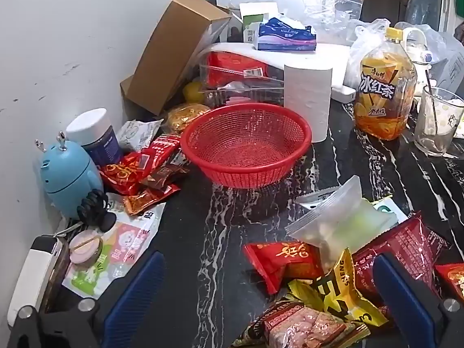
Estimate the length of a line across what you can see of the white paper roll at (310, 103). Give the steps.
Physical span ≈ 7.1 cm
Opposite edges: (284, 102), (329, 105)
Span in the image = √((329 − 284)² + (105 − 102)²) = 45 px
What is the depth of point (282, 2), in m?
0.842
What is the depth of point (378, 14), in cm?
262.0
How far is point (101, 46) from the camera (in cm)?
35.6
